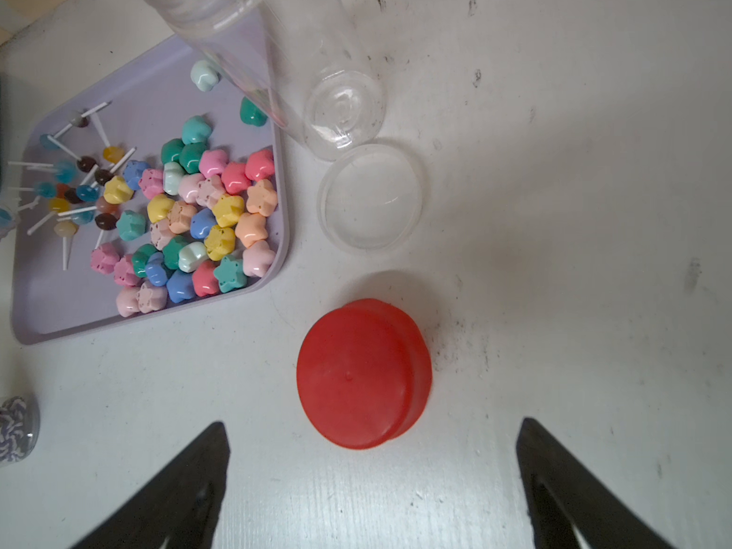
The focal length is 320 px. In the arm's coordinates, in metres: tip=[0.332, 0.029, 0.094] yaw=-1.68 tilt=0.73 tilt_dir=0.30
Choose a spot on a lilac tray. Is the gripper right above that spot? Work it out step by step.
Lilac tray: pixel (64, 303)
Spot straight below the gripper: (406, 401)
Error right in the picture ≈ -0.324 m
Error up in the picture ≈ 0.049 m
Picture right, in the arm's axes = (cos(yaw), sin(yaw)) = (cos(-1.68), sin(-1.68)) = (-0.109, -0.994)
Picture up, in the arm's axes = (-sin(yaw), cos(yaw)) = (0.994, -0.109)
Move = error right × picture right + error up × picture up = -0.324 × (-0.109, -0.994) + 0.049 × (0.994, -0.109) = (0.084, 0.317) m
Target = tip + move = (0.332, 0.029) + (0.084, 0.317) = (0.416, 0.346) m
Length of the move = √(0.084² + 0.317²) = 0.328 m
Lined up (within 0.02 m)? 0.328 ≥ 0.02, so no
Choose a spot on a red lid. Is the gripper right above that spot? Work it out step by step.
Red lid: pixel (364, 364)
Spot straight below the gripper: (406, 401)
Error right in the picture ≈ -0.021 m
Error up in the picture ≈ 0.015 m
Picture right, in the arm's axes = (cos(yaw), sin(yaw)) = (cos(-1.68), sin(-1.68)) = (-0.109, -0.994)
Picture up, in the arm's axes = (-sin(yaw), cos(yaw)) = (0.994, -0.109)
Move = error right × picture right + error up × picture up = -0.021 × (-0.109, -0.994) + 0.015 × (0.994, -0.109) = (0.017, 0.019) m
Target = tip + move = (0.332, 0.029) + (0.017, 0.019) = (0.349, 0.048) m
Length of the move = √(0.017² + 0.019²) = 0.025 m
Lined up (within 0.02 m)? 0.025 ≥ 0.02, so no
